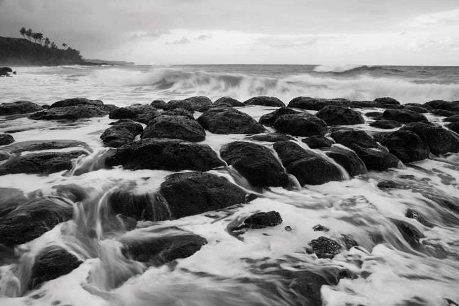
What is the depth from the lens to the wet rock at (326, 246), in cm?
328.5
